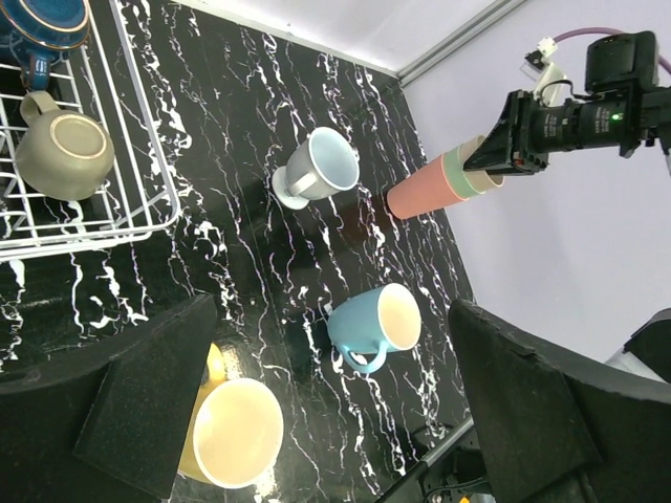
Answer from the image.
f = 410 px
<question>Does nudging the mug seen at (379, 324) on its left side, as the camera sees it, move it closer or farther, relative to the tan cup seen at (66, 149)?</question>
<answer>Farther</answer>
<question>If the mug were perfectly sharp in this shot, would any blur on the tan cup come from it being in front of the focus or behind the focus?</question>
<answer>In front of the focus</answer>
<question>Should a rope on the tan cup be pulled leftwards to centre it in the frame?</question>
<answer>No</answer>
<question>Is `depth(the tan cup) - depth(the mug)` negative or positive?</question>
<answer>Negative</answer>
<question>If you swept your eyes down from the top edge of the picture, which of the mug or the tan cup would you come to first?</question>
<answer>The tan cup</answer>
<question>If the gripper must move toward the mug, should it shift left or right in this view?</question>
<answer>Right</answer>
